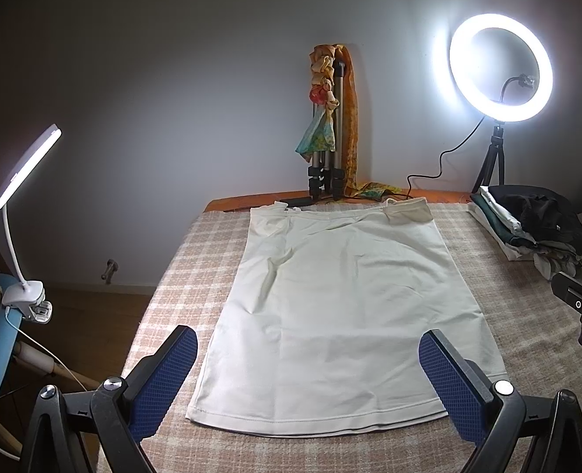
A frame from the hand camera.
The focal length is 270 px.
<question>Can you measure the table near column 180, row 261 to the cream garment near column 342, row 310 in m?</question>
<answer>I get 0.296m.</answer>
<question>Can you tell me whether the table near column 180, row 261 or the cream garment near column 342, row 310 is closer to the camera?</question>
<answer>Going with the cream garment.</answer>
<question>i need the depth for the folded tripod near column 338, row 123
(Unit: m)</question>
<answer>The depth is 0.492m.</answer>
